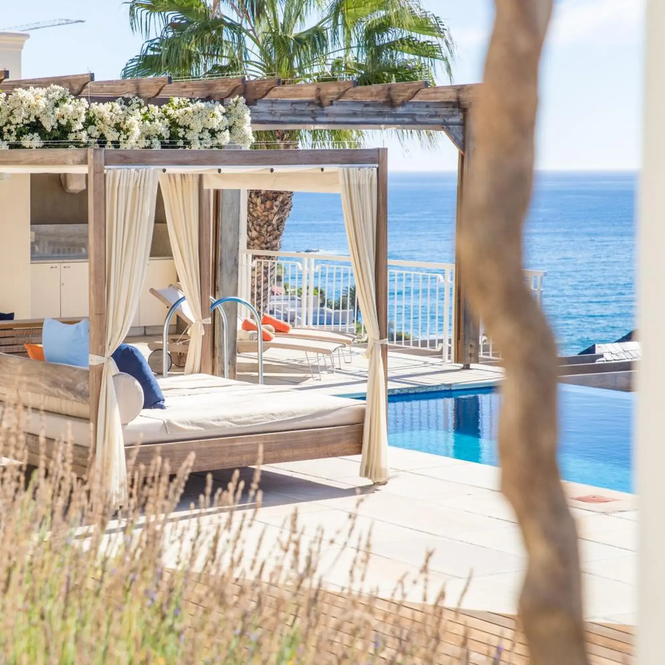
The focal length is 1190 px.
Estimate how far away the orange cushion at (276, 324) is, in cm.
1206.2
